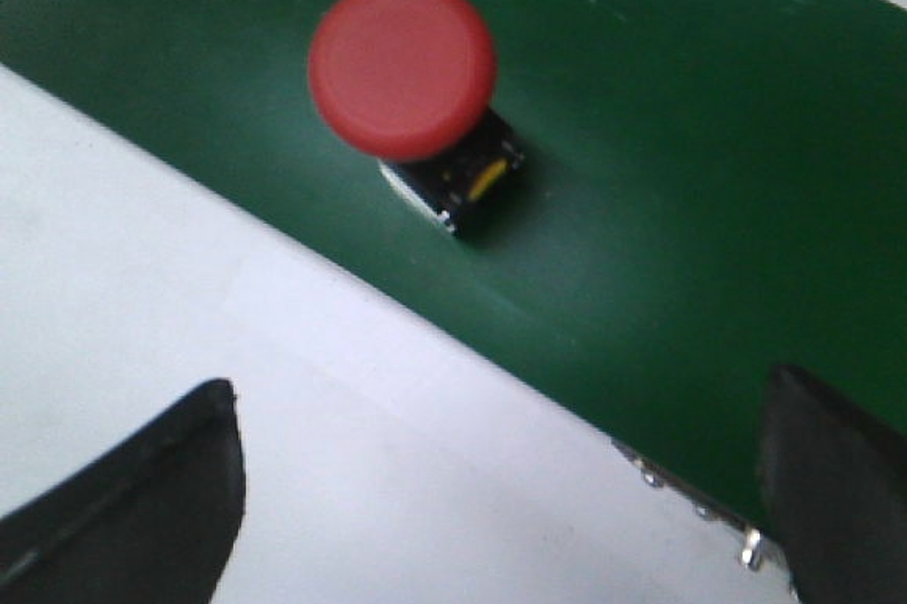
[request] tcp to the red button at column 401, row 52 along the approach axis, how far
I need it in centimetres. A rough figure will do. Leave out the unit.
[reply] 6
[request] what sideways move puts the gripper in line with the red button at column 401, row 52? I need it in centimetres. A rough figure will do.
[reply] left 2
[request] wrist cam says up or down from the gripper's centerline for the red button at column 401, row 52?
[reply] up
